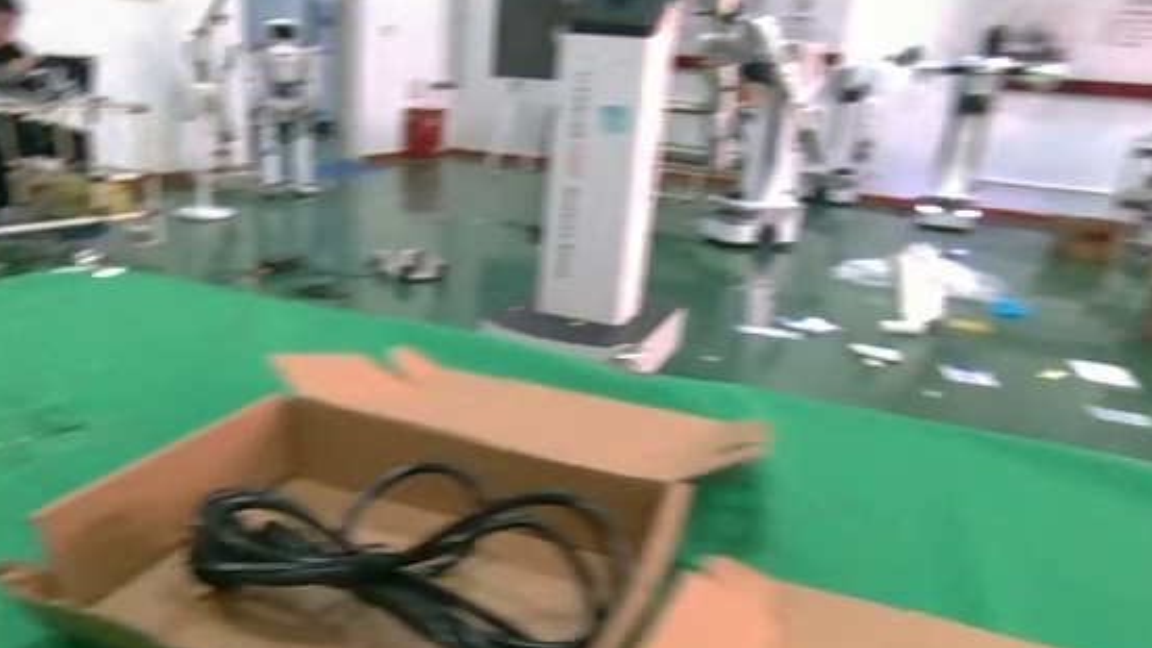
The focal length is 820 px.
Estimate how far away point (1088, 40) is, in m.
5.578
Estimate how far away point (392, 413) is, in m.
0.492
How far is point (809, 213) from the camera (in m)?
6.376
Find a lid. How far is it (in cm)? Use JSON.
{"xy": [603, 434], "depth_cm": 58.1}
